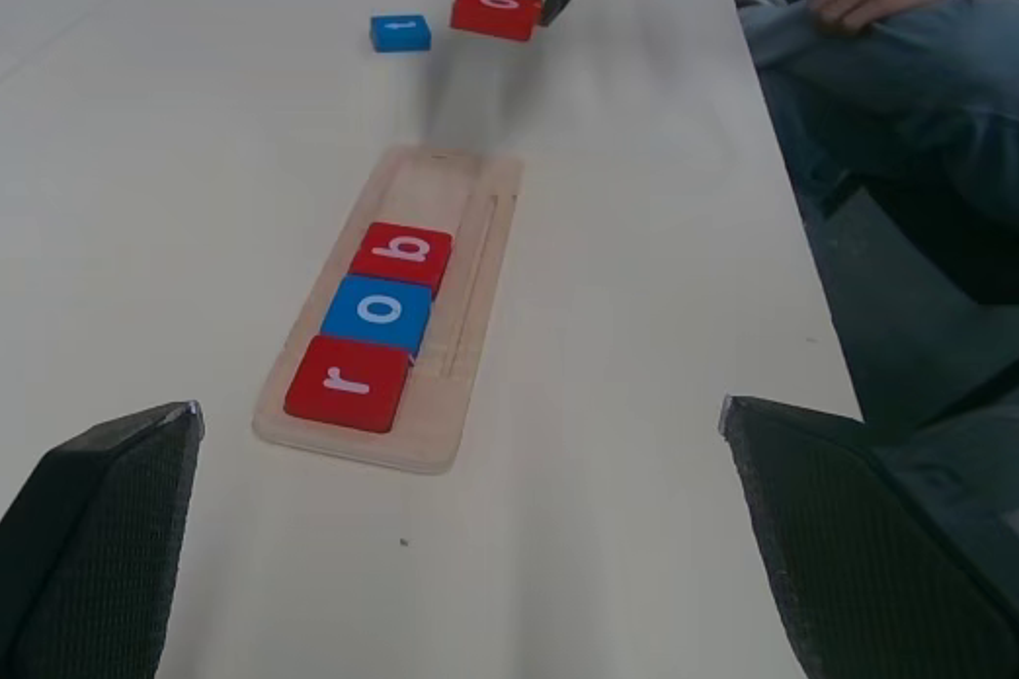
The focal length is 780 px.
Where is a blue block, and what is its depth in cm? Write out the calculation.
Pixel: (403, 32)
Edges: (369, 33), (430, 33)
Span in the image = 430 - 369 = 61 px
Physical span: about 3.3 cm
Depth = focal length * physical span / span in the image = 780 * 3.3 / 61 = 42.2 cm
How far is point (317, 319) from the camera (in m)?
0.258
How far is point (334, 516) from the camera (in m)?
0.207
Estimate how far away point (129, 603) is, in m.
0.077
